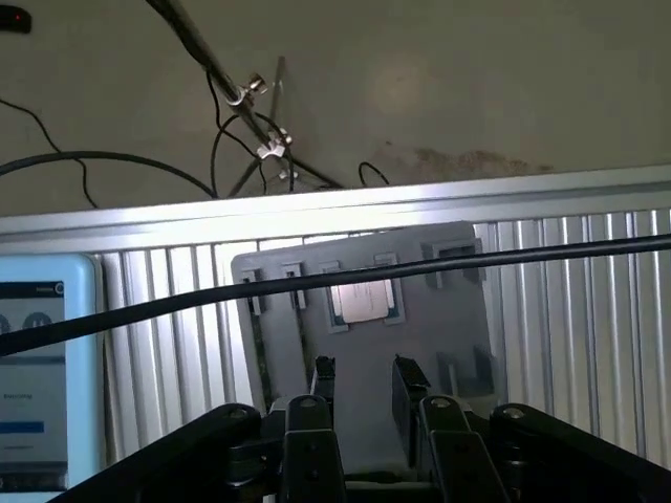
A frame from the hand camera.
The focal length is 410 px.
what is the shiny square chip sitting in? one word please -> tray
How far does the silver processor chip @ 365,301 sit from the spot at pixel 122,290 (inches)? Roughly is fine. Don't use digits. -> eight inches
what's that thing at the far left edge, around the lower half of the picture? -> it's a device with a screen and a light blue frame.
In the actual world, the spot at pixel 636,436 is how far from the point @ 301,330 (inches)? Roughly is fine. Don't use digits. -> twelve inches
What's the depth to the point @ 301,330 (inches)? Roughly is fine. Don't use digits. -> fourteen inches
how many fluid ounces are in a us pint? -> there are 16 us fluid ounces in a us pint.
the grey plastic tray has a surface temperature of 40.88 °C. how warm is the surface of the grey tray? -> the tray's surface is at 40.88 °c.
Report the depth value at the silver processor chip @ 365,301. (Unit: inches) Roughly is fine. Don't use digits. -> thirteen inches
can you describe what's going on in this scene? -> a black two-fingered gripper is reaching over a grey plastic tray that holds a shiny square chip, all on a ridged metal surface. a black cable runs across the view, and a light blue device with a screen sits off to the left. past the metal edge there's a plain floor with a metal stand and some loose wires.
